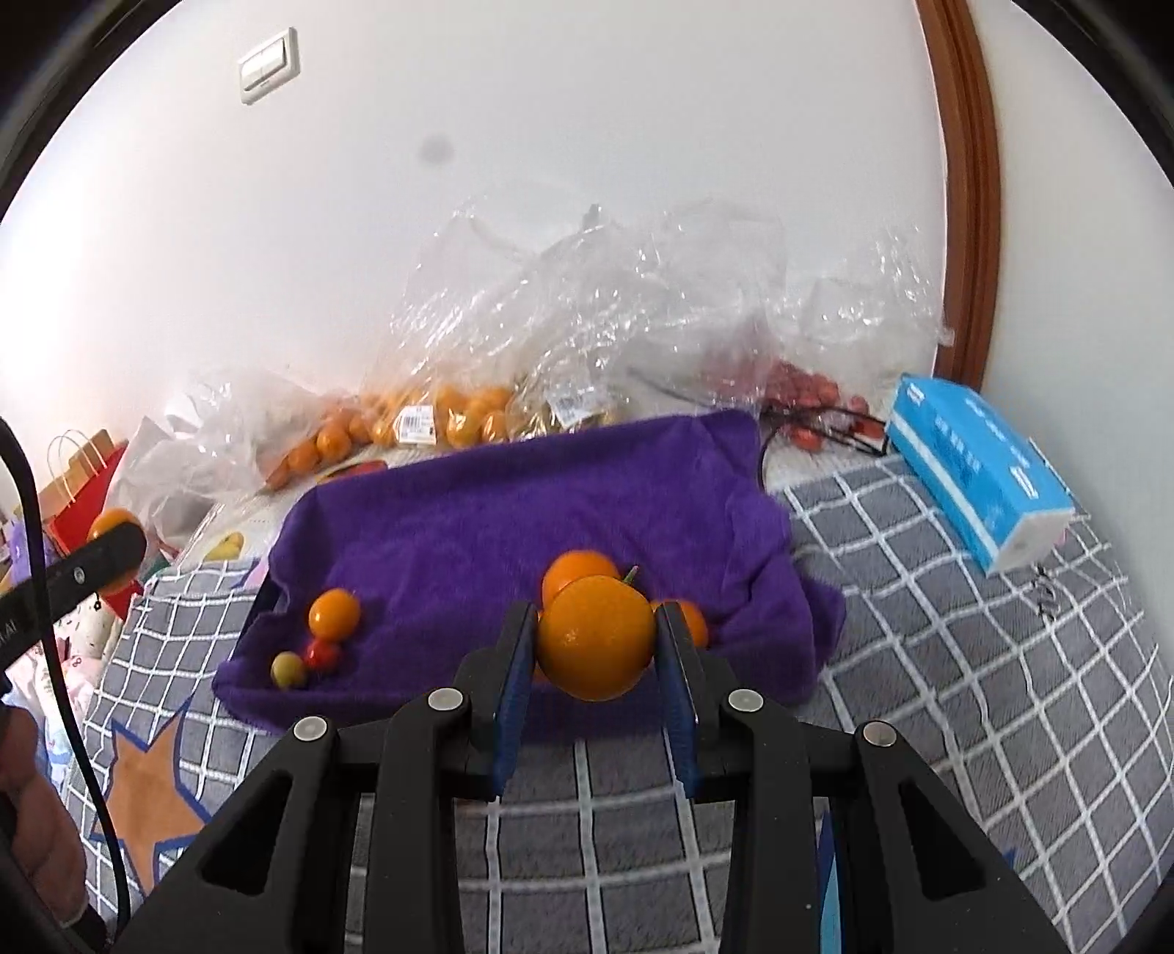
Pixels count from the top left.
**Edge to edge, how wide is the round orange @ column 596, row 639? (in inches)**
1.1 inches

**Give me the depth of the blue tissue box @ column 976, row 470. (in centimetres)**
21.1 centimetres

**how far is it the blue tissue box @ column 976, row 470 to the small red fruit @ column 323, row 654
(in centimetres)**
41.6 centimetres

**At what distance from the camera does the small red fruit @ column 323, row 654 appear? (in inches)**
8.6 inches

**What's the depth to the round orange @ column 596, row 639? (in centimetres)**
10.3 centimetres

